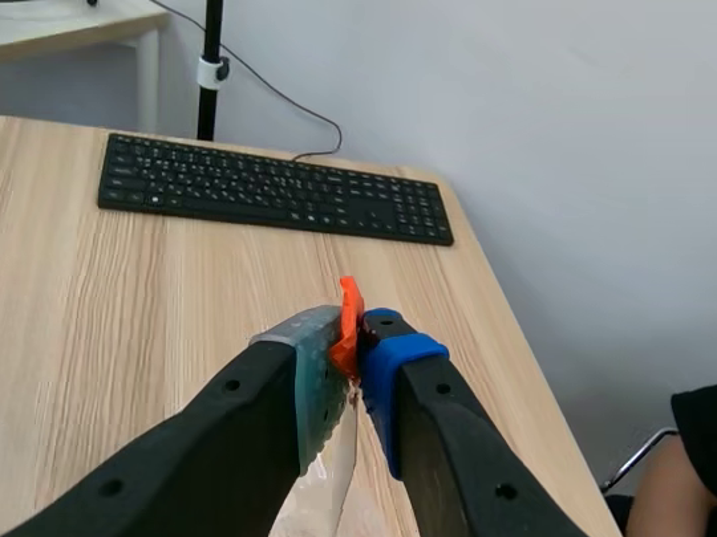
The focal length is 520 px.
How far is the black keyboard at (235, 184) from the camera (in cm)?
62.0
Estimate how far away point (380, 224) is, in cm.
65.1
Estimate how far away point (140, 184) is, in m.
0.556
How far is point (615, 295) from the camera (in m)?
0.777
